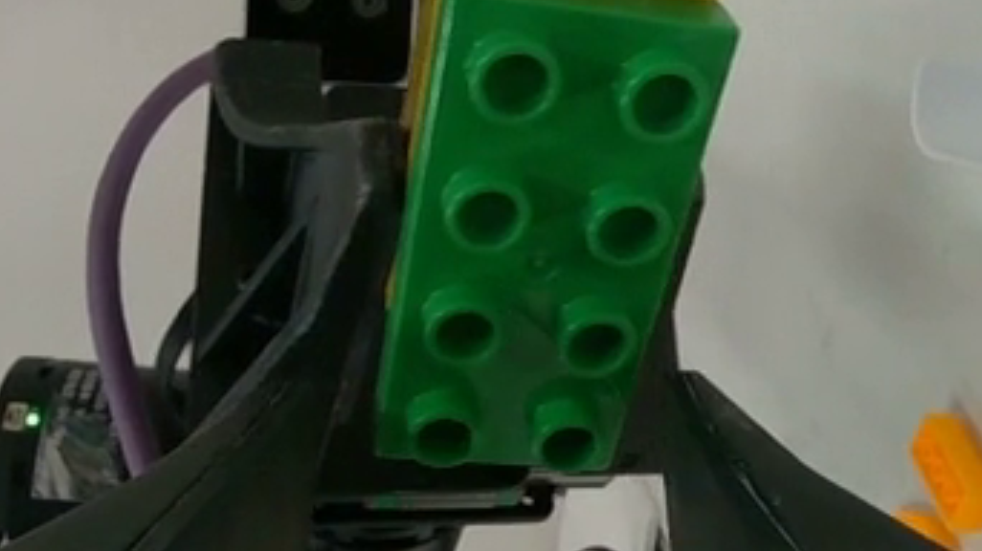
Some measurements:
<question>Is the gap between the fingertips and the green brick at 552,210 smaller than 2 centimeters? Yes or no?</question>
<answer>no</answer>
